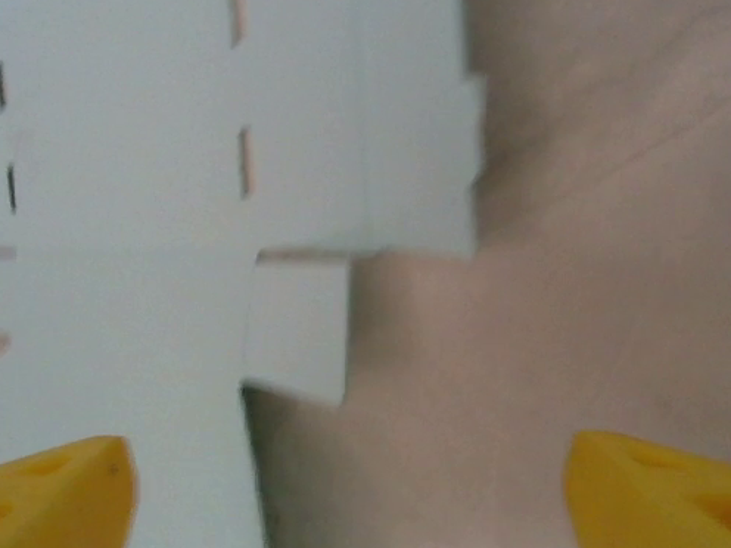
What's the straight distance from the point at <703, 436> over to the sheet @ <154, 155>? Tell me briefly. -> About 175 millimetres apart.
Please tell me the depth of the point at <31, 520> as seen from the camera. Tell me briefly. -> Roughly 66 millimetres from the viewpoint.
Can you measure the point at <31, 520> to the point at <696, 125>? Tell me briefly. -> Just about 124 millimetres.
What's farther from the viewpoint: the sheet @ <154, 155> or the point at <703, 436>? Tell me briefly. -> The sheet @ <154, 155> lies farther out.
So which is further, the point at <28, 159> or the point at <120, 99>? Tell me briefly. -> It would be the point at <28, 159>.
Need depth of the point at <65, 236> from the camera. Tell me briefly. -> I'd say 232 millimetres.
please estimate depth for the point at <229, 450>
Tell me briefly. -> 194 millimetres.
